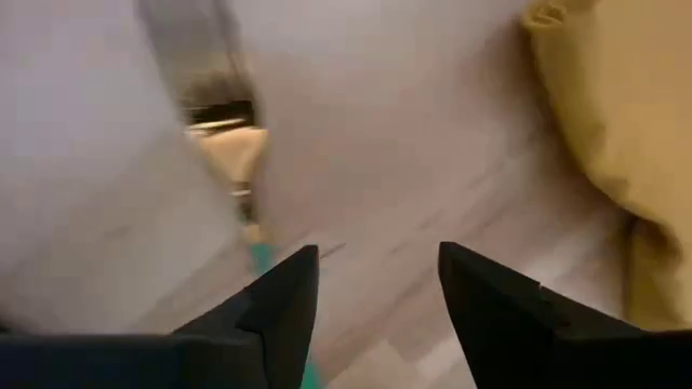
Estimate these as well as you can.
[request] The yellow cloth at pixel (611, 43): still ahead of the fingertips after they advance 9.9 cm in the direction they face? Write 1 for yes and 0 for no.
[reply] 0
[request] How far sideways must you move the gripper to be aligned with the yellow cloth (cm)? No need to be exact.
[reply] 10 cm right
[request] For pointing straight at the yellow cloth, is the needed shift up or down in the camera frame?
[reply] up
